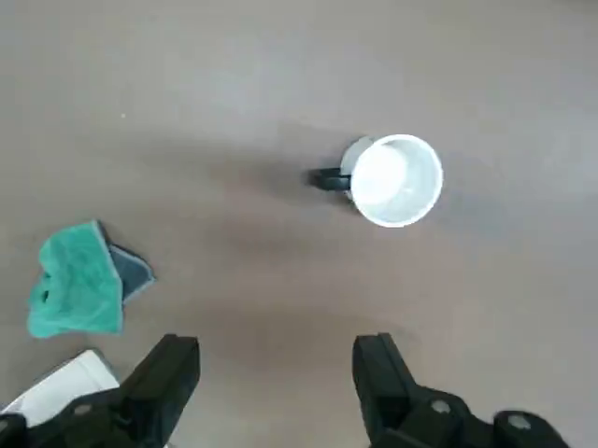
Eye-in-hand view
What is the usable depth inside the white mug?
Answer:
Around 2.8 inches
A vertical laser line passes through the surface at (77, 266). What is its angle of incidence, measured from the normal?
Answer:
Around 16 degrees
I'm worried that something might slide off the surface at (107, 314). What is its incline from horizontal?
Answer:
Around 31 degrees
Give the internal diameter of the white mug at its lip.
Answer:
Around 3.5 inches
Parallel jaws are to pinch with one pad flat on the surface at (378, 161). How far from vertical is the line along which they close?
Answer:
Around 4 degrees
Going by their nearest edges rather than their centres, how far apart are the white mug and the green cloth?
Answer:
Around 9.7 inches
